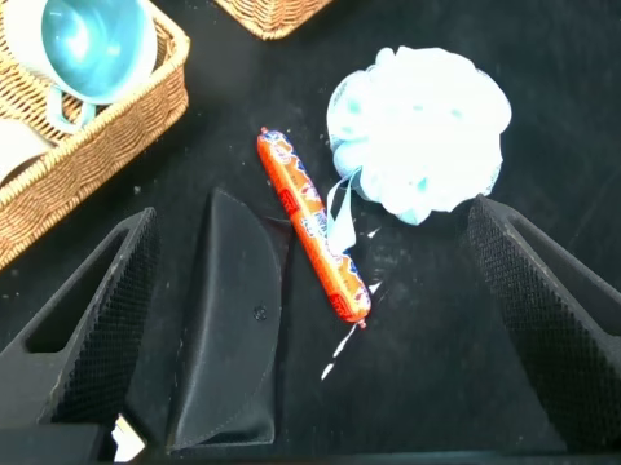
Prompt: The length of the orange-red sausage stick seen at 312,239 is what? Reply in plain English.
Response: close to 171 mm

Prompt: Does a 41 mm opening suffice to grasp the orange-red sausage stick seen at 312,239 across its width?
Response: yes

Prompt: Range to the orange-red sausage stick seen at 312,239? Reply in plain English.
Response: I'd say 312 mm.

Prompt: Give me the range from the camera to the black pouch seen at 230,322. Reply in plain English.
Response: I'd say 268 mm.

